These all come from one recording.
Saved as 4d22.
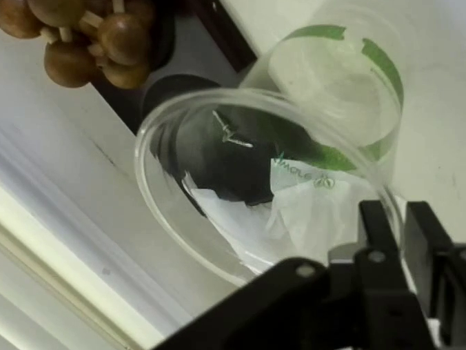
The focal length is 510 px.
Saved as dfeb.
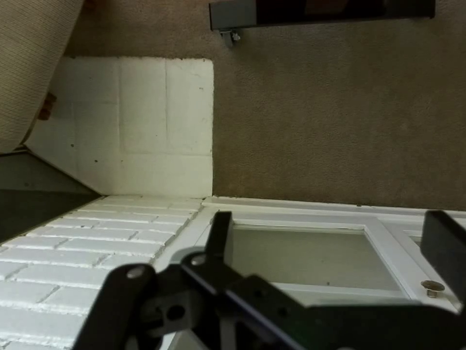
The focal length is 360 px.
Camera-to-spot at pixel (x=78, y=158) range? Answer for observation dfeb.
1.175m.
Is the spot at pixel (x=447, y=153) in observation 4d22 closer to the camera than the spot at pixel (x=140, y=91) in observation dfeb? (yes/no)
Yes.
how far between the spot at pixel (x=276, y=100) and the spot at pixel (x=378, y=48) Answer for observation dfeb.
0.317m.
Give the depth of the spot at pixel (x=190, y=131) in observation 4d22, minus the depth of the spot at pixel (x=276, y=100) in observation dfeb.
-0.728m.
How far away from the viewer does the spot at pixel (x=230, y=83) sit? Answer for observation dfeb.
1.057m.
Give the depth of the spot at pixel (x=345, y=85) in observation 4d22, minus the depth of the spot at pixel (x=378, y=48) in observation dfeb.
-0.734m.
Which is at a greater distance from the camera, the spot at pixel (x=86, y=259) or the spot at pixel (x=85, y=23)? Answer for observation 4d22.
The spot at pixel (x=86, y=259).
